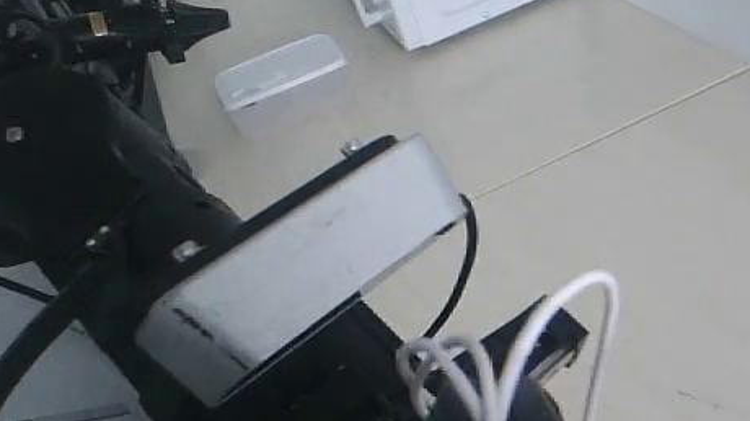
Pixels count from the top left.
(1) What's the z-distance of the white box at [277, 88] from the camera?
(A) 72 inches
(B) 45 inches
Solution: B
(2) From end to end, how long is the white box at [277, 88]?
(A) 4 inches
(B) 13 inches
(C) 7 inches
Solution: C
